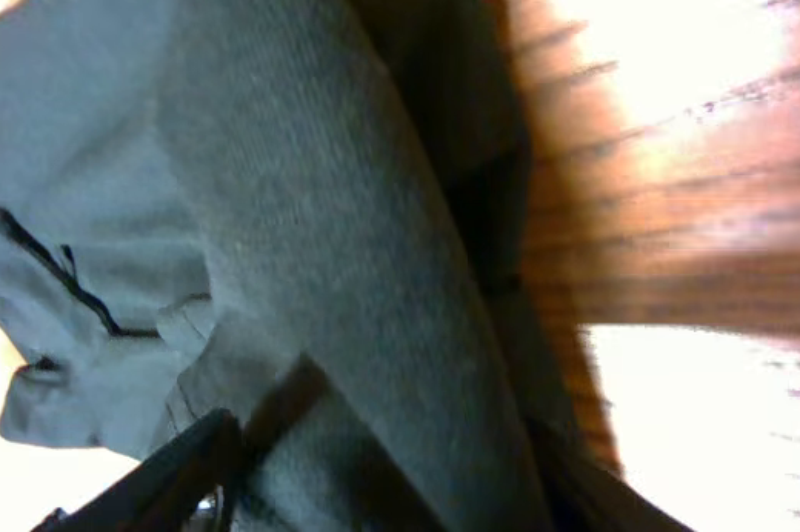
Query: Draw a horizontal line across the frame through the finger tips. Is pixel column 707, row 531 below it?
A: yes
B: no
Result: A: yes
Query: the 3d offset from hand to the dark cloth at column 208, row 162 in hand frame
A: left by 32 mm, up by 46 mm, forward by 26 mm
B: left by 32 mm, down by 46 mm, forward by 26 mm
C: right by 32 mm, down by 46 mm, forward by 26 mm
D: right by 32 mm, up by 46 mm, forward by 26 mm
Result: A: left by 32 mm, up by 46 mm, forward by 26 mm
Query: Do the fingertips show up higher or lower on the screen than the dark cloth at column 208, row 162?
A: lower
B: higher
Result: A: lower
